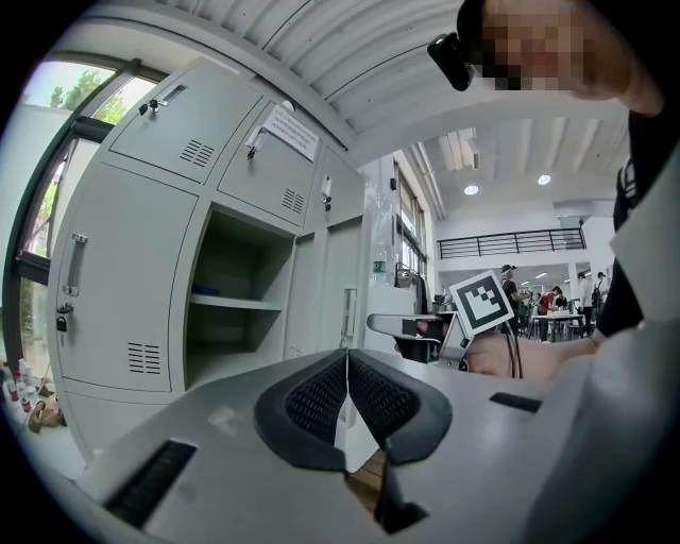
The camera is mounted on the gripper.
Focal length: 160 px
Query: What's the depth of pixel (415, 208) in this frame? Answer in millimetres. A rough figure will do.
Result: 5213 millimetres
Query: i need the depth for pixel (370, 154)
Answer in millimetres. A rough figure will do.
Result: 1451 millimetres
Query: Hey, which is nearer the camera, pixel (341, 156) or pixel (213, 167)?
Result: pixel (213, 167)
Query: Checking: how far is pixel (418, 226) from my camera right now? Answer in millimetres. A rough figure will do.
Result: 5166 millimetres
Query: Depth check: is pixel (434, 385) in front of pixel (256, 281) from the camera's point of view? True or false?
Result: true
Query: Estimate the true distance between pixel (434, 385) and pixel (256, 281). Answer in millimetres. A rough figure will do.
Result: 711 millimetres
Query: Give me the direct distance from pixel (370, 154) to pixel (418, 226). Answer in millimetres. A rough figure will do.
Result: 4402 millimetres
